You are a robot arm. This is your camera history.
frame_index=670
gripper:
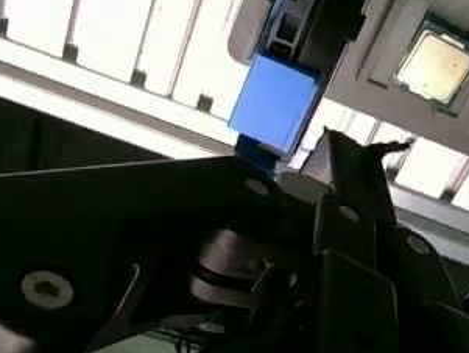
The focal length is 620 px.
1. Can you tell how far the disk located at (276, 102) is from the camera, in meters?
0.194 meters.
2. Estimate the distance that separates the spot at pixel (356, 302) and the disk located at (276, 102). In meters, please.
0.114 meters.
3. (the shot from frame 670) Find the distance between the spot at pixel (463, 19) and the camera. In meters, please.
0.316 meters.
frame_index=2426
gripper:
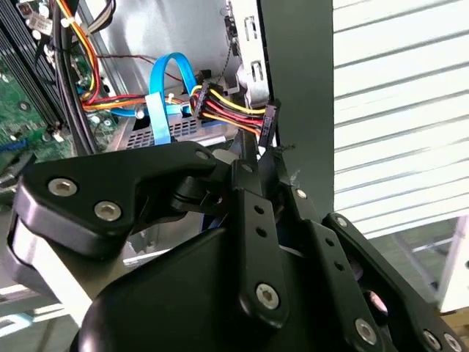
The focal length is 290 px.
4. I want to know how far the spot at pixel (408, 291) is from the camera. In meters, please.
0.094 meters.
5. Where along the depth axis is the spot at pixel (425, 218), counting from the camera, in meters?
0.503 meters.
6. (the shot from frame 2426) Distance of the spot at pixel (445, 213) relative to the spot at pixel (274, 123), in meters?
0.496 meters.
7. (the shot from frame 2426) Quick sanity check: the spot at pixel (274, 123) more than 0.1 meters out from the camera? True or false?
True.
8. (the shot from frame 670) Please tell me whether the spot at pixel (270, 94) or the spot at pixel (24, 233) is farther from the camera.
The spot at pixel (270, 94).
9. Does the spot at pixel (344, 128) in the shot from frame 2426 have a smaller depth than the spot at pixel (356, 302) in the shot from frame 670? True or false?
False.
